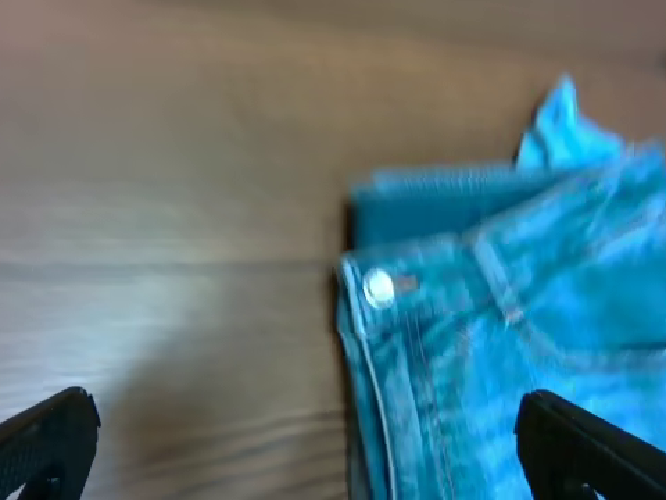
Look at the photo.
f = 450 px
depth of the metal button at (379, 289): 22.5 cm
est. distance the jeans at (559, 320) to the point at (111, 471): 23.5 cm
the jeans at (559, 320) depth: 24.5 cm
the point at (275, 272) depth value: 25.1 cm
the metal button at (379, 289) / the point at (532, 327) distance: 8.5 cm
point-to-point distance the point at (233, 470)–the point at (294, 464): 3.1 cm
